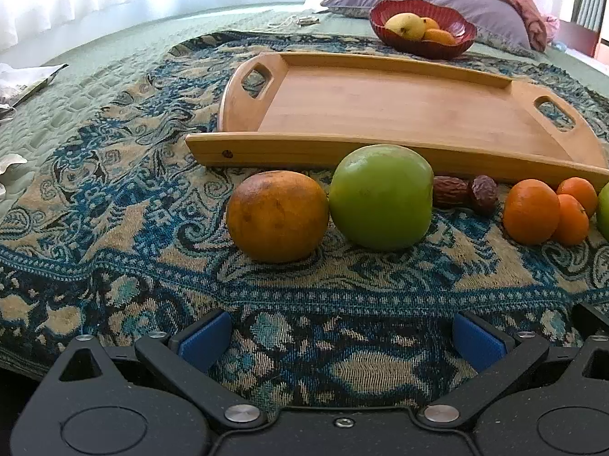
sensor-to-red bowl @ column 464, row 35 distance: 57.5 cm
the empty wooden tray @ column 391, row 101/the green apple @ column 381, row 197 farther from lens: The empty wooden tray
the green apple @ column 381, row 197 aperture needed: 5.3 cm
